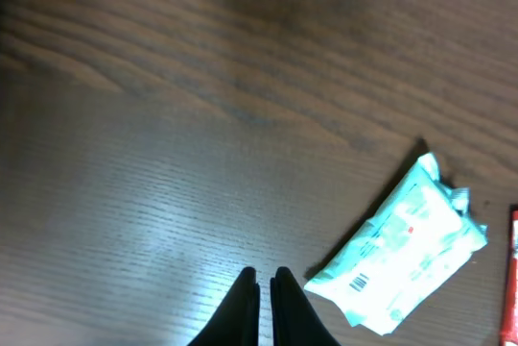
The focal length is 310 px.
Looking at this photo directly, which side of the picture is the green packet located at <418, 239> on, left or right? right
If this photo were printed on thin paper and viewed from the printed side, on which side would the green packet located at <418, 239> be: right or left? right
